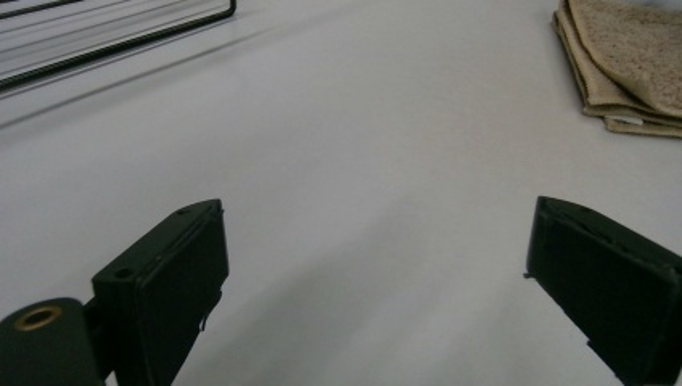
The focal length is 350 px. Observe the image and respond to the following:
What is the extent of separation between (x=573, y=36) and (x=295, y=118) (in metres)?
0.213

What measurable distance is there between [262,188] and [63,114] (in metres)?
0.109

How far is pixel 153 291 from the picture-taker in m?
0.063

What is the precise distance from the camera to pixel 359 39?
0.777ft

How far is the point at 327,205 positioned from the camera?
0.525ft

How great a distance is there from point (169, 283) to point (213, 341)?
0.217 feet

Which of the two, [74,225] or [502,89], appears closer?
[74,225]

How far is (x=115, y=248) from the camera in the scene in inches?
5.41

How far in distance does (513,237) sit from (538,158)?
0.058 meters

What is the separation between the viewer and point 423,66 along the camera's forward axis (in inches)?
8.95

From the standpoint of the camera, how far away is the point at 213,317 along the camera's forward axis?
127 mm

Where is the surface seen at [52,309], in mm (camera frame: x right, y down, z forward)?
(-51, 20, 61)

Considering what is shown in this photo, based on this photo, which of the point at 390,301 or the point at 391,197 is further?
the point at 391,197

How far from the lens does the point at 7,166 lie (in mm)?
152

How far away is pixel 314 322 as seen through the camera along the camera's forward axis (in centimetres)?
13.1

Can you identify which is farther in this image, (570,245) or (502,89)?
(502,89)

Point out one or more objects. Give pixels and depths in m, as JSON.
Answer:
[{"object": "towel", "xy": [628, 55], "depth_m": 0.237}]

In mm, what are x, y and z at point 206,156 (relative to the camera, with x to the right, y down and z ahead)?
(-65, -18, 167)
